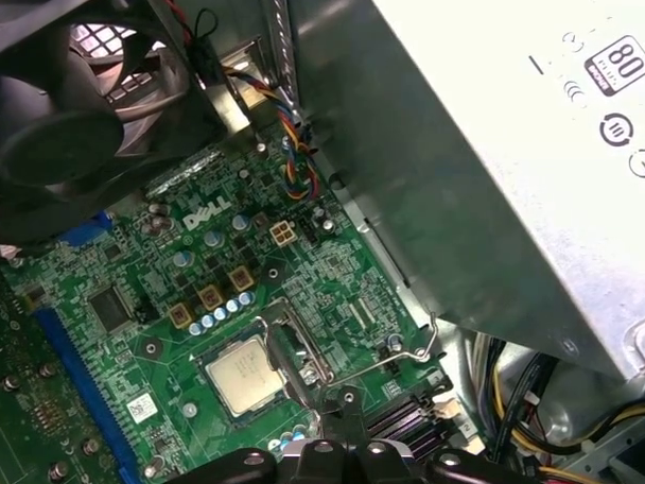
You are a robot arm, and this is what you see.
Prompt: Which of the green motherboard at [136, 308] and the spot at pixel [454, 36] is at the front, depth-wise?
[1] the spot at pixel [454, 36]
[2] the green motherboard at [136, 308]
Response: 1

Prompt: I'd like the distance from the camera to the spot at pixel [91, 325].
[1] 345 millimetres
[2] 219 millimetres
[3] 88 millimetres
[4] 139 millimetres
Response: 2

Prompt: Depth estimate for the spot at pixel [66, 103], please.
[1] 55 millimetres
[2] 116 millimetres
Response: 2

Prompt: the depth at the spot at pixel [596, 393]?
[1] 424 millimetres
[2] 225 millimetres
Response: 2

